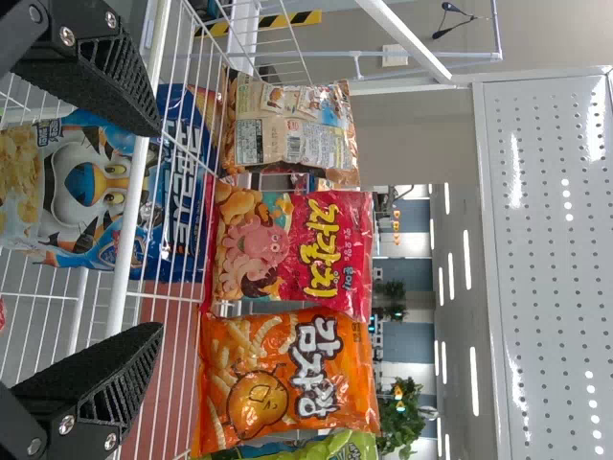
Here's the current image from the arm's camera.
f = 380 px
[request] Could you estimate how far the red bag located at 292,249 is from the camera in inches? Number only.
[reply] 18
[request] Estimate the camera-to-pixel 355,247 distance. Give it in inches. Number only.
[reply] 19
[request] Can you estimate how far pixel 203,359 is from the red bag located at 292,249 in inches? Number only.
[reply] 6
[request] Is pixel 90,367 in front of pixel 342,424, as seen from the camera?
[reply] Yes
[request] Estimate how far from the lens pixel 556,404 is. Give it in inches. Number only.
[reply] 17
